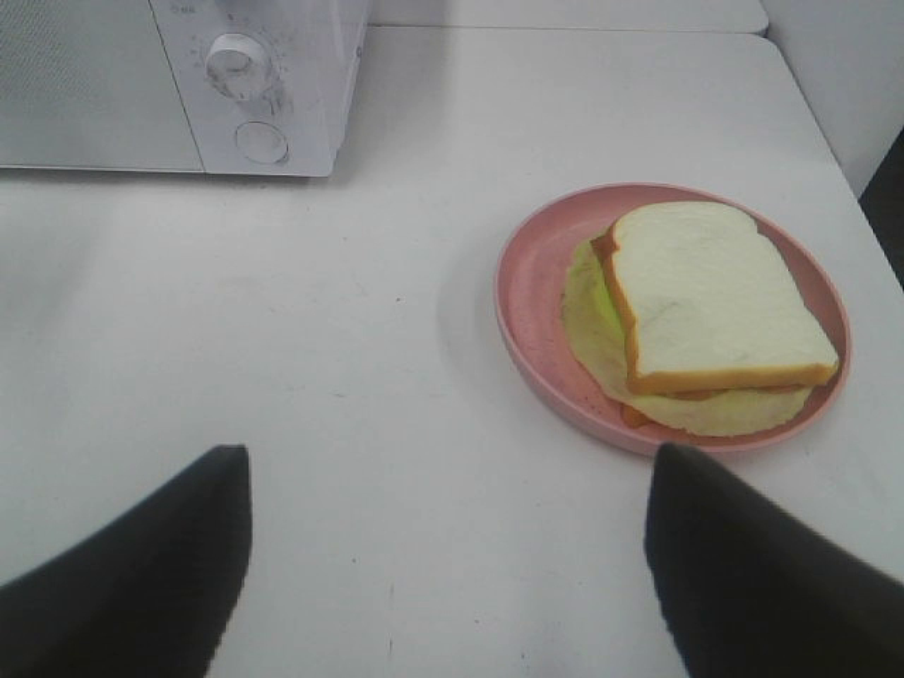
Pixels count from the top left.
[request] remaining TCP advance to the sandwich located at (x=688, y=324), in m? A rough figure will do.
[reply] 0.26 m.
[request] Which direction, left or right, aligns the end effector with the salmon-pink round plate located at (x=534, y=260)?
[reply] Right.
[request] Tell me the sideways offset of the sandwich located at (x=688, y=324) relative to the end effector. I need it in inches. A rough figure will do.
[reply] 5 in right.
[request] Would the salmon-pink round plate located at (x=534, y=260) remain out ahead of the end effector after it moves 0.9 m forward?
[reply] No.
